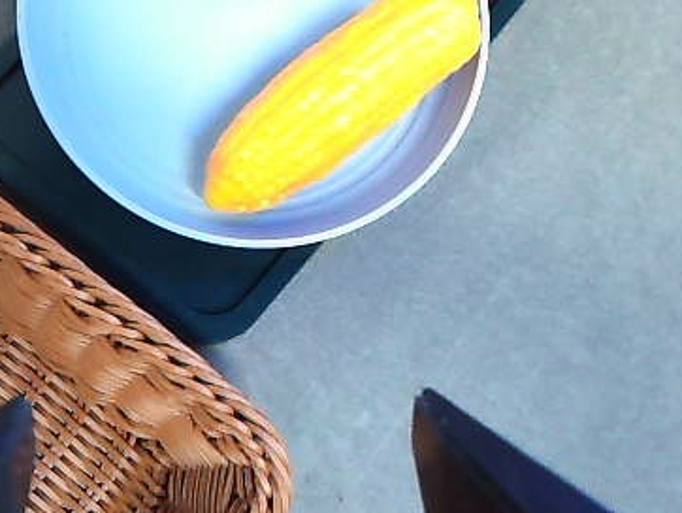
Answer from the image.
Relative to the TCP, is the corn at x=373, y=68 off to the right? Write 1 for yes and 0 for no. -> 1
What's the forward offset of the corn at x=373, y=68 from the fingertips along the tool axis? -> 24 centimeters or so.
